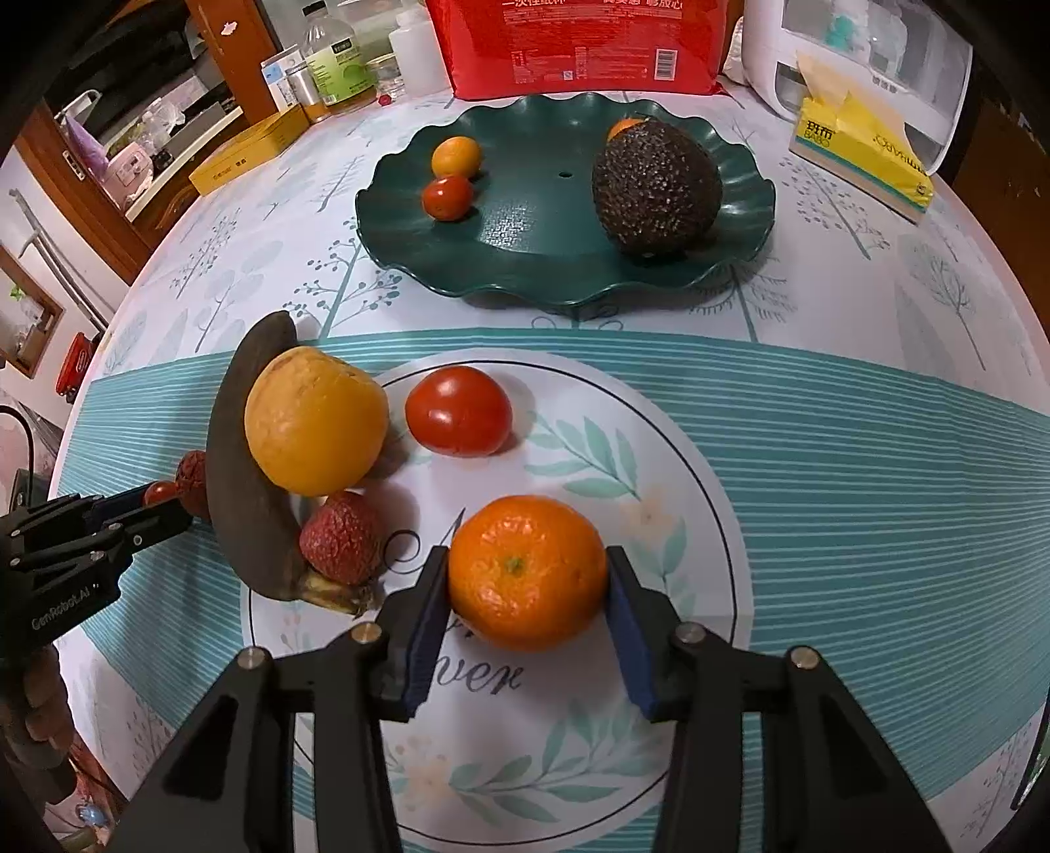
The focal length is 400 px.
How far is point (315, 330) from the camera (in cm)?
18.6
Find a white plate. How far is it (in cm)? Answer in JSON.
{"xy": [523, 750], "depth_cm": 10.7}
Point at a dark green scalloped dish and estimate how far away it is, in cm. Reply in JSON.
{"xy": [533, 241], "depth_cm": 18.2}
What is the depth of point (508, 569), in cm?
9.9
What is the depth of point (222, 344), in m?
0.200
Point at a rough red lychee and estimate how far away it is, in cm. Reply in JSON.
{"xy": [340, 540], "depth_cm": 11.5}
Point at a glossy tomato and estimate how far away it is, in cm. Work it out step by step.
Pixel: (457, 413)
Edge pixels: (405, 411), (511, 411)
Size in the image = 511 − 405 = 106 px
Actual size ≈ 3.6 cm
Depth = focal length × actual size ÷ size in the image = 400 × 3.6 ÷ 106 = 13.6 cm
